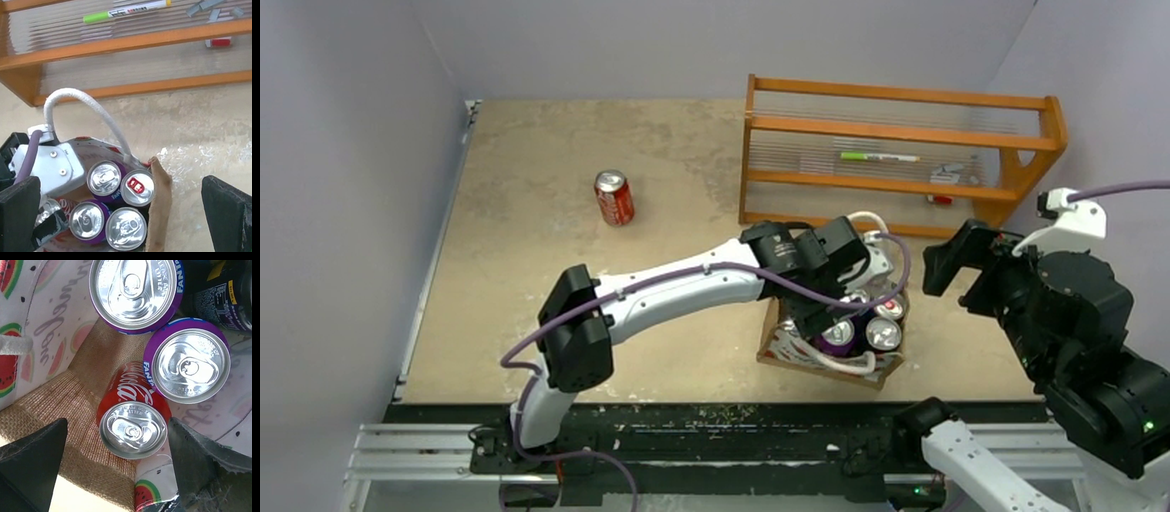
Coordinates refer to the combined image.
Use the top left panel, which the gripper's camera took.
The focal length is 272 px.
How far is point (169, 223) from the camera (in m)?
0.479
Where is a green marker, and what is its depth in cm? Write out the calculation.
Pixel: (125, 10)
Opposite edges: (83, 20), (171, 1)
Apparent span = sqrt((171 - 83)^2 + (20 - 1)^2) = 90 px
True span: about 14.2 cm
Depth = focal length * true span / apparent span = 272 * 14.2 / 90 = 42.9 cm
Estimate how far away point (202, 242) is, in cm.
45.8
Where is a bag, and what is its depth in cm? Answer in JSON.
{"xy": [159, 204], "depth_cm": 37.4}
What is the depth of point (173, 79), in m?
0.531
